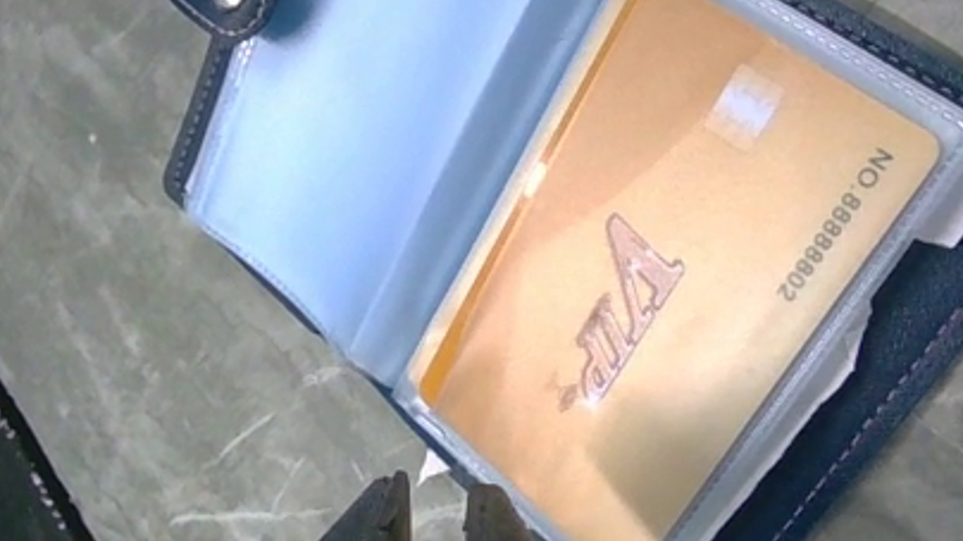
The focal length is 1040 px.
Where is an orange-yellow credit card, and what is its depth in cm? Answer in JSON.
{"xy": [718, 177], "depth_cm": 15.7}
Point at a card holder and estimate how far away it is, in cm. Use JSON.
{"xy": [647, 210], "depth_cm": 16.4}
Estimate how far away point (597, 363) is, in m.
0.173
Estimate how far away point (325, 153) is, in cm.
19.8
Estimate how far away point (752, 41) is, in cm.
15.2
